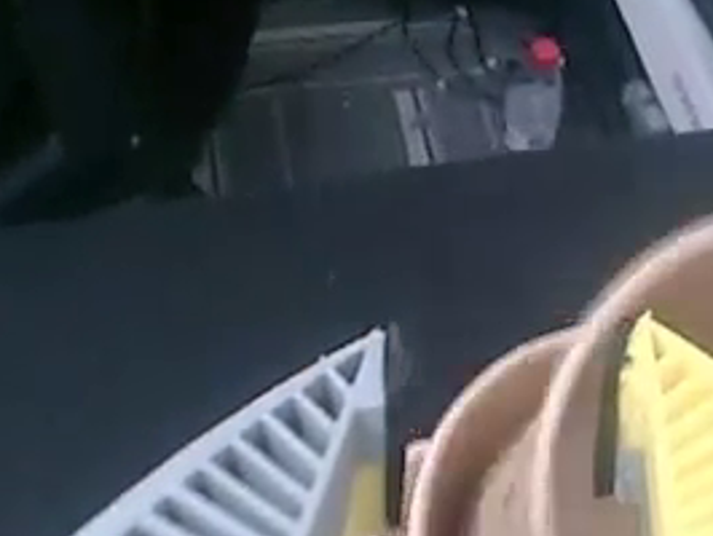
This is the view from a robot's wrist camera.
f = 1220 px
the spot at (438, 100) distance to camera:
1.290 metres
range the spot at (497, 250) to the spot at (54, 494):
0.160 metres
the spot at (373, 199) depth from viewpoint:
0.441 metres
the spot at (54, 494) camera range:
0.380 metres
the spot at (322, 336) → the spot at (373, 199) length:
0.058 metres
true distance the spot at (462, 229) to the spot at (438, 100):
0.872 metres
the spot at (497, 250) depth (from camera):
0.429 metres
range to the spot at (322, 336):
0.410 metres
